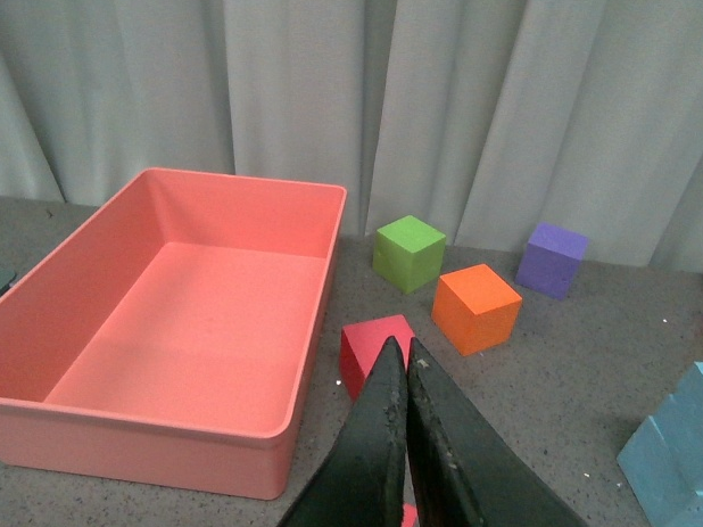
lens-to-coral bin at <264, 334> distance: 477 mm
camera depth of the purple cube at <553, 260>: 536 mm
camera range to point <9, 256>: 580 mm
